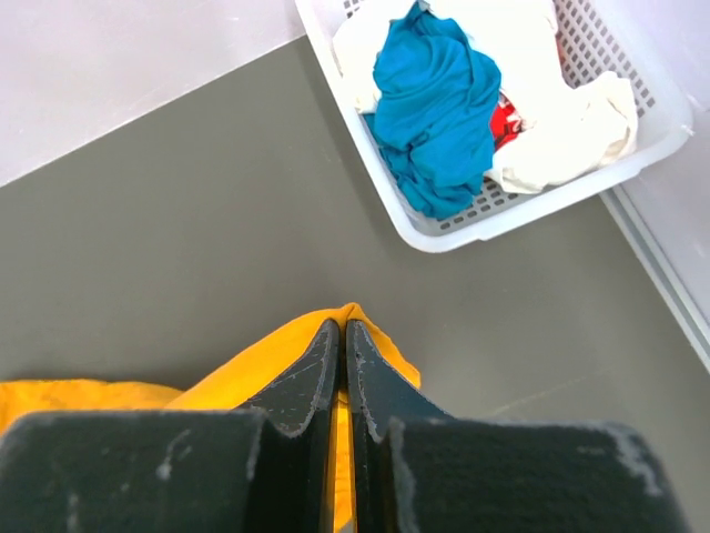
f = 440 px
Which one is more in the foreground, the spot at pixel x=621, y=71 or the spot at pixel x=145, y=327? Answer in a sentence.
=> Pretty sure it's the spot at pixel x=621, y=71.
How far is the spot at pixel x=279, y=187 from me, looking through this camera? A rough figure will do. Tell me briefly.
=> About 0.53m.
Please tell me the depth of the spot at pixel x=472, y=388 as seen from the camera. A rough figure will do. Answer in a sentence.
=> The camera is 0.44m from the spot at pixel x=472, y=388.
If I'm looking through this camera, how far away is the spot at pixel x=548, y=179? A rough figure will do. Tell me briefly.
=> Roughly 0.42m from the viewpoint.
If I'm looking through this camera, how far away is the spot at pixel x=453, y=161? A rough figure will do. Tell me briefly.
=> Roughly 0.40m from the viewpoint.
